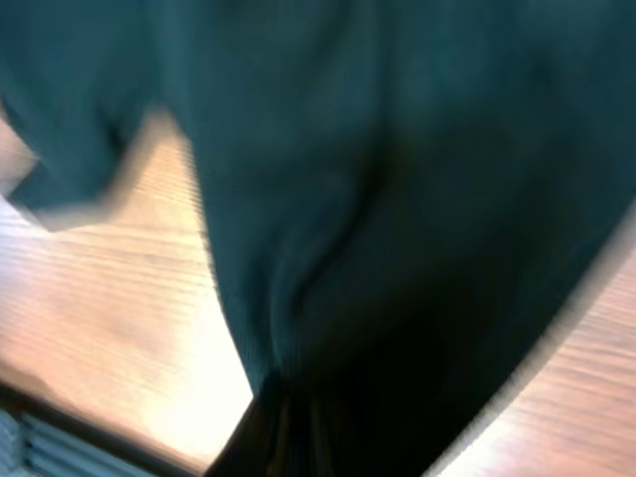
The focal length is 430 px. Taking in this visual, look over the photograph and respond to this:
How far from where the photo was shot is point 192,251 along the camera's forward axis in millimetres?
284

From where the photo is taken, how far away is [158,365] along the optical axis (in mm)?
315

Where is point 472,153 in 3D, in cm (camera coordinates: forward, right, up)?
(21.7, 7.7, 4.3)

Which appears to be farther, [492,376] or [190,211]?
[190,211]

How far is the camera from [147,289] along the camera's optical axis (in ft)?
0.99

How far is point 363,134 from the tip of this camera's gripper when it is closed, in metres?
0.16

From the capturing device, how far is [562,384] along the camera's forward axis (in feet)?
0.79

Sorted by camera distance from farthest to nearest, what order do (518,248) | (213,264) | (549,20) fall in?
(213,264) > (518,248) > (549,20)

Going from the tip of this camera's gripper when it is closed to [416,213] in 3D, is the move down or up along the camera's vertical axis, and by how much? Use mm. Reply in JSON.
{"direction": "up", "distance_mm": 48}

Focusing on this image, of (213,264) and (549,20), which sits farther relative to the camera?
(213,264)

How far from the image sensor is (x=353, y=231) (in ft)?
0.80

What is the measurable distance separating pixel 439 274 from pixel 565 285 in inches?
2.40

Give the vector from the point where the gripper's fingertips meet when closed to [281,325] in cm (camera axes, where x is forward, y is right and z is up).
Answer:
(17.0, -1.8, -1.9)

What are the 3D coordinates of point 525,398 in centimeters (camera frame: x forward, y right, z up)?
(24.7, 11.7, -9.0)

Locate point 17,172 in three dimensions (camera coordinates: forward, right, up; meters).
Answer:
(0.310, -0.225, 0.049)

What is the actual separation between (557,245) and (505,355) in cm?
6.6

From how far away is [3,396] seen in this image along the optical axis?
0.36 meters

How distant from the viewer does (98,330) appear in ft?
1.06

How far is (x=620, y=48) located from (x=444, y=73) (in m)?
0.07

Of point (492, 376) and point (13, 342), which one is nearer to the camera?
point (492, 376)

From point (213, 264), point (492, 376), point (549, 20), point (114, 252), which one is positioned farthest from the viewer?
point (114, 252)

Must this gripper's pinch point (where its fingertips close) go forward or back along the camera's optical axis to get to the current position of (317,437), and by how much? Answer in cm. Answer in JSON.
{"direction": "back", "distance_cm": 3.1}

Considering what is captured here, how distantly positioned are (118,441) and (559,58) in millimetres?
398

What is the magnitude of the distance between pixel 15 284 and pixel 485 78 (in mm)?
369

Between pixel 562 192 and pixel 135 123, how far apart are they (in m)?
0.25

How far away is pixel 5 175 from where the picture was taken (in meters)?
0.31

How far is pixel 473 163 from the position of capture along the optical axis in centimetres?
21.8
